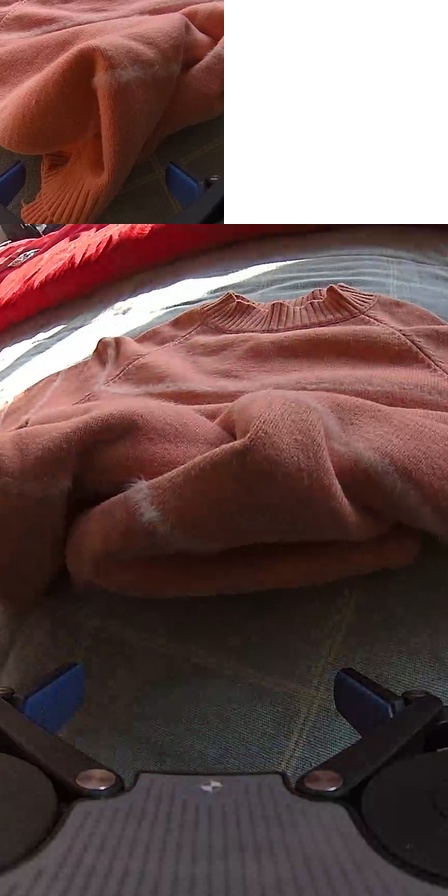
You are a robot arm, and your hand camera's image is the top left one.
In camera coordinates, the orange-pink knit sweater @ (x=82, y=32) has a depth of 8.7 in.
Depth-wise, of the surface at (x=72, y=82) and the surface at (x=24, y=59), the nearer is the surface at (x=72, y=82).
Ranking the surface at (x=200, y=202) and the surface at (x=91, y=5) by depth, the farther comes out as the surface at (x=91, y=5).
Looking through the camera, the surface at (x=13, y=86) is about 8.2 in away.
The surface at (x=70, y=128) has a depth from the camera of 6.8 in.
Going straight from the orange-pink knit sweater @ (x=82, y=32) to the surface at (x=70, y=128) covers 3.9 in.
